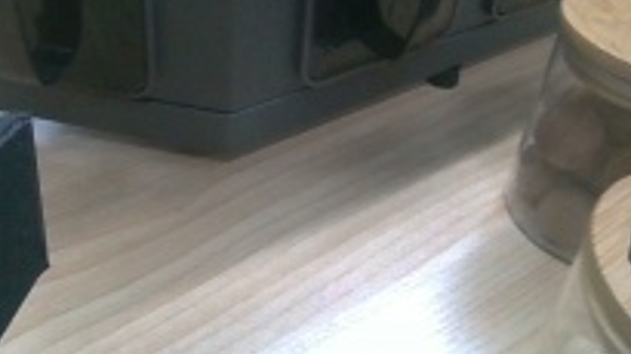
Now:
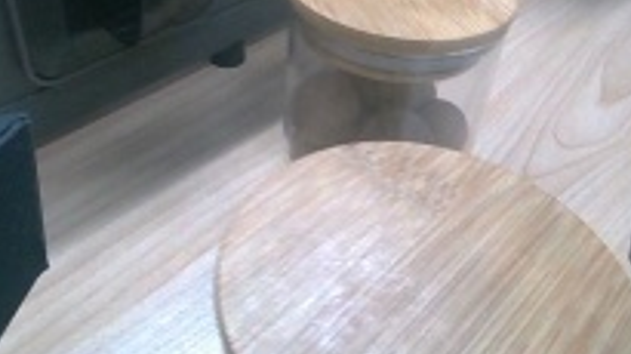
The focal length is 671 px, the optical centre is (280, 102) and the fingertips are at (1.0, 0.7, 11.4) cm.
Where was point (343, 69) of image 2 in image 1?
[611, 102]
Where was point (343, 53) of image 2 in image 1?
[618, 89]
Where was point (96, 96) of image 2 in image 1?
[343, 101]
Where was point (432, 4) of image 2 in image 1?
out of view
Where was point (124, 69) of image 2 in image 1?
[370, 78]
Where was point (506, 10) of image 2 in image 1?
out of view
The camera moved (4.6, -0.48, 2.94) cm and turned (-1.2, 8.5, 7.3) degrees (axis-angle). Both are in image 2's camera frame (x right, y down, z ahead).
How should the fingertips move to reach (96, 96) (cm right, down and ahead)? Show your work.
Same point in image 1: (343, 101)
Lens distortion: small
Corrected for the turn = (343, 101) rotated by (1.2, -8.5, -7.3) degrees = (242, 85)
Disparity in x = 242 − 96 = 146 px
Pixels from centre = 242 − 280 = -38 px
Depth = (focal length × move right − pixels from centre × move ahead) ÷ disparity = (671 × 4.6 − (-38) × 2.94) ÷ 146 = (3086.6 − (-111.72)) ÷ 146 = 3198.32 ÷ 146 = 21.9 cm
Right of the camera = (x − centre x) × depth ÷ focal length = (96 − 280) × 21.9 ÷ 671 = -6.0 cm
Down from the camera = (y − centre y) × depth ÷ focal length = (96 − 102) × 21.9 ÷ 671 = -0.2 cm
Offset = (right, down, depth) − fingertips = (-6.0, -0.2, 21.9) − (1.0, 0.7, 11.4) = (-7.0, -0.9, 10.5) cm
Would the fingertips close on that exact spot? no
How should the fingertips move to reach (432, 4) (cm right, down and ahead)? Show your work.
Same point in image 1: out of view, so can't triangulate
Depth ≈ 14.2 cm
Right of the camera = (x − centre x) × depth ÷ focal length = (432 − 280) × 14.2 ÷ 671 = 3.2 cm
Down from the camera = (y − centre y) × depth ÷ focal length = (4 − 102) × 14.2 ÷ 671 = -2.1 cm
Offset = (right, down, depth) − fingertips = (3.2, -2.1, 14.2) − (1.0, 0.7, 11.4) = (2.2, -2.8, 2.8) cm
Would the fingertips close on that exact spot? no
